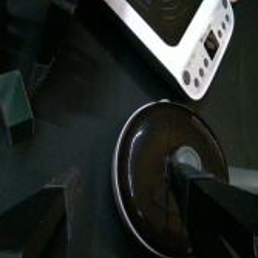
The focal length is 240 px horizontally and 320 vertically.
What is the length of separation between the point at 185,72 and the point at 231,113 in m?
0.088

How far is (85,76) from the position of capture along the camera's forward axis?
253 mm

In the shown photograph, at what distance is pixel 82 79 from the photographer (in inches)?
9.89

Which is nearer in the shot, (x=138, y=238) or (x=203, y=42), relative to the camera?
(x=138, y=238)

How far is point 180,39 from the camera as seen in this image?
0.268 m

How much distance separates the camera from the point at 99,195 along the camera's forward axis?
0.227m

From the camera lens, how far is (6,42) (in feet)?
0.764

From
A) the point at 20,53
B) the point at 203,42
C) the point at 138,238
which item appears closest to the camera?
the point at 138,238

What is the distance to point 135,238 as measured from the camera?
8.02 inches

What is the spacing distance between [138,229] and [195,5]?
20.4cm

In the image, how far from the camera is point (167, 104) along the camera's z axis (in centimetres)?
23.6

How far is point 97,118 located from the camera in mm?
246

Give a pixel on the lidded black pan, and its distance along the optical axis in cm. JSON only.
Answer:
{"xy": [145, 175], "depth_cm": 20.8}

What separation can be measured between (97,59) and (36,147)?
9.8cm

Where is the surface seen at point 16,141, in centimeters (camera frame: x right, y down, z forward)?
(-10.0, 0.8, 20.8)

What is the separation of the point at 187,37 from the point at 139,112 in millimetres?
94

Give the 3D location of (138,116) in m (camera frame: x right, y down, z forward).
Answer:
(0.008, -0.008, 0.225)
